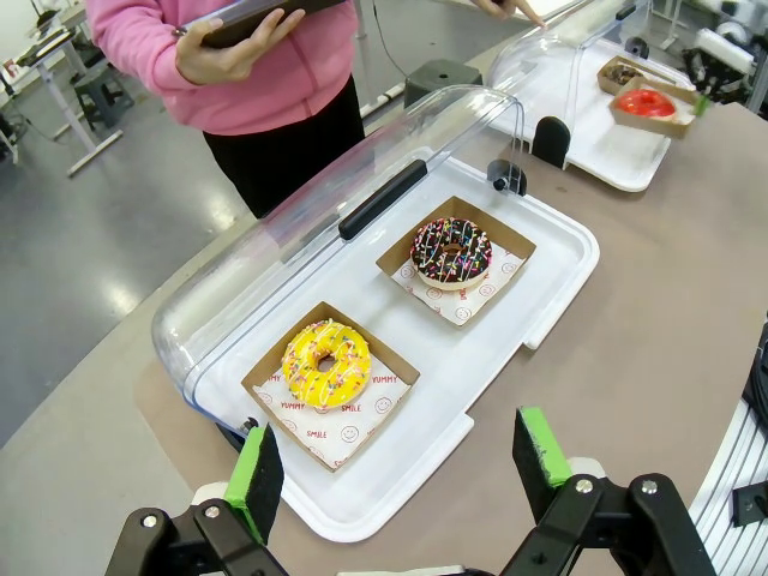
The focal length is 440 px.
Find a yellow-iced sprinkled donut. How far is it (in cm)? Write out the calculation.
Pixel: (331, 389)
Endpoints: (285, 378), (368, 351)
Size in the image = sqrt((368 - 285)^2 + (378 - 351)^2) = 87 px
True size ≈ 9.1 cm
Distance = focal length * true size / size in the image = 440 * 9.1 / 87 = 46.0 cm
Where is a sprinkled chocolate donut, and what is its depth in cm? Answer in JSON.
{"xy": [449, 249], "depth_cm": 48.7}
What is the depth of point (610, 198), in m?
0.553
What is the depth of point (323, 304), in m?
0.473
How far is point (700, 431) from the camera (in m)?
0.375
